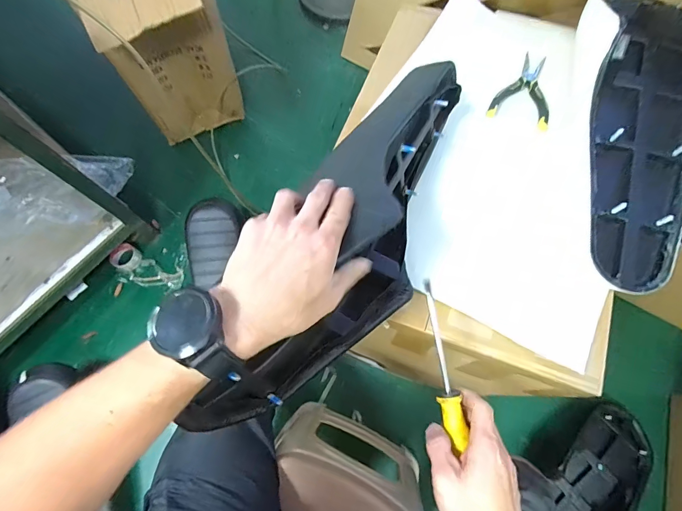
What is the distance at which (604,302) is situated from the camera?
461mm

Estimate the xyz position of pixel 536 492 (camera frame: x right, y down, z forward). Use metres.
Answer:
(0.312, 0.377, 0.560)

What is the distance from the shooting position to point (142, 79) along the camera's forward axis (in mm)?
1136

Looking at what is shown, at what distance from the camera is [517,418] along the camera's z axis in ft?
3.212

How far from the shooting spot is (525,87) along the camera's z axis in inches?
23.11

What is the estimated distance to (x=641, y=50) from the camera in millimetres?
524

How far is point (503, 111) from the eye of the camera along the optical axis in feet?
1.895

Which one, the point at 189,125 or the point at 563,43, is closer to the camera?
the point at 563,43

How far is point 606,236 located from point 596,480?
753mm

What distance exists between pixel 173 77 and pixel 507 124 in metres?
1.079

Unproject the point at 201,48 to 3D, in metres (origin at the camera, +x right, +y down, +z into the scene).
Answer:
(-0.434, -0.641, 1.089)

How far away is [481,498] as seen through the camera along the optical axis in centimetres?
28.3

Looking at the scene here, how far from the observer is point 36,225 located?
108.6 centimetres

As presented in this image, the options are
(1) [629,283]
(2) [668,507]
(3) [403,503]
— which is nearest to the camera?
(1) [629,283]

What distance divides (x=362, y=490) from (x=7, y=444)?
475 millimetres

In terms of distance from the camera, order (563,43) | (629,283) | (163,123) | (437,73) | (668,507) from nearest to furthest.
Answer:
(629,283), (437,73), (563,43), (668,507), (163,123)

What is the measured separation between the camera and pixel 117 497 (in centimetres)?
89.7

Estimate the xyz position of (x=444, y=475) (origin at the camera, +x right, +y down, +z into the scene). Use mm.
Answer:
(89, 189, 301)

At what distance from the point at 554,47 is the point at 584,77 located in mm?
90

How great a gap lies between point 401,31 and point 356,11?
0.886m

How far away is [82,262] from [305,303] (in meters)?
1.104

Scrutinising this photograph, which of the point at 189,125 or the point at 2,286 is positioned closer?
the point at 2,286
